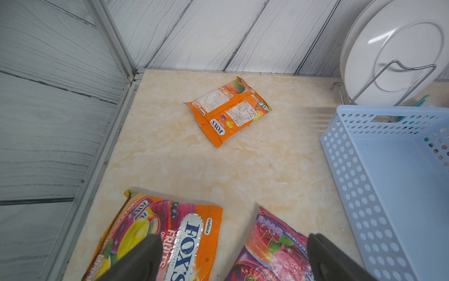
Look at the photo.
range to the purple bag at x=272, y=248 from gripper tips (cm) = 17.2
